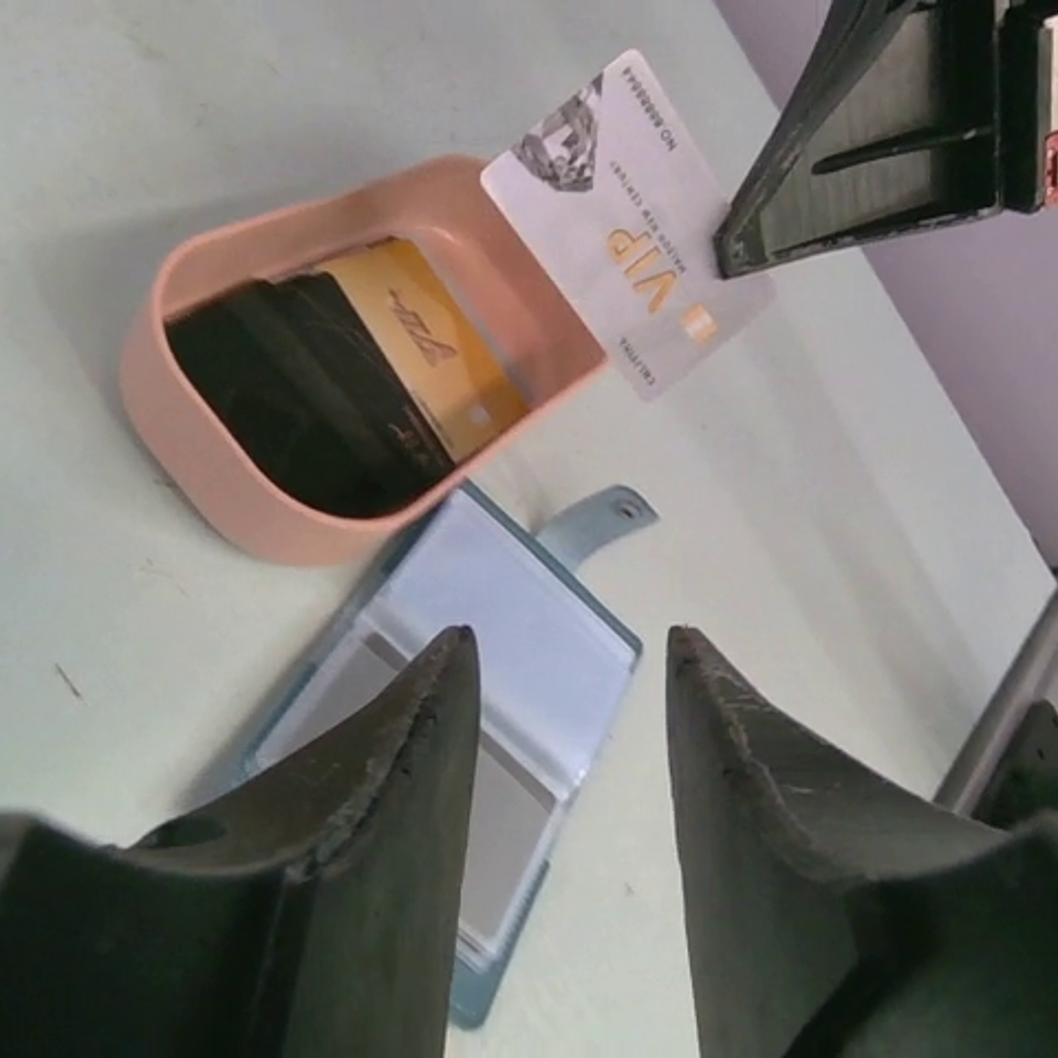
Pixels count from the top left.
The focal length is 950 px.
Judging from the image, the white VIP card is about 8.1 centimetres long.
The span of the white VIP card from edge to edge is 5.3 centimetres.
